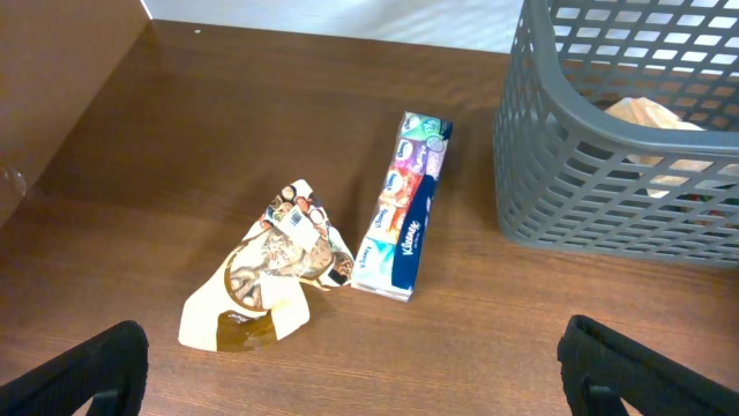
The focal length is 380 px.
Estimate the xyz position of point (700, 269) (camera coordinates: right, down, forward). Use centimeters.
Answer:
(43.7, 8.0, 49.2)

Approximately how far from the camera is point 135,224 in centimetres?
52.4

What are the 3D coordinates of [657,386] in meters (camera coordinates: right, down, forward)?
(0.052, 0.032, 0.068)

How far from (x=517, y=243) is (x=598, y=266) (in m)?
0.11

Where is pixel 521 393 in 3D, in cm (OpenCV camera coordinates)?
(17.1, 20.9, 42.2)

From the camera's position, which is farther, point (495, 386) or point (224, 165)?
point (224, 165)

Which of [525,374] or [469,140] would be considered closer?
[525,374]

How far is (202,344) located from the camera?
15.44 inches

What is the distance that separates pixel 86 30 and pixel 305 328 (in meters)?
0.61

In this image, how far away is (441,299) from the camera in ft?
1.55

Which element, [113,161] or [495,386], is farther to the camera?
[113,161]

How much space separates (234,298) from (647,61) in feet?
1.95

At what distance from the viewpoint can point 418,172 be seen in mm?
494

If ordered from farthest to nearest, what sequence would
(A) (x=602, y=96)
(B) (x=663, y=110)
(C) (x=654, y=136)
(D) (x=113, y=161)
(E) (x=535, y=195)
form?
(D) (x=113, y=161) > (A) (x=602, y=96) > (B) (x=663, y=110) > (E) (x=535, y=195) > (C) (x=654, y=136)

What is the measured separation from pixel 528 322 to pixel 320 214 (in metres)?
0.29

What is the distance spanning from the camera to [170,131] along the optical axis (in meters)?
0.61

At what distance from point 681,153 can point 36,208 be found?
0.75m

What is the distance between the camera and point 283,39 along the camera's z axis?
714mm

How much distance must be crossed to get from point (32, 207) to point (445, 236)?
594 millimetres

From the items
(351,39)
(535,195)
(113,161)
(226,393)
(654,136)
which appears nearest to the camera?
(654,136)

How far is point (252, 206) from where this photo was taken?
1.768 feet

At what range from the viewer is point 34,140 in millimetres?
551

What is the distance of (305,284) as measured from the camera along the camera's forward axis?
47.7 cm
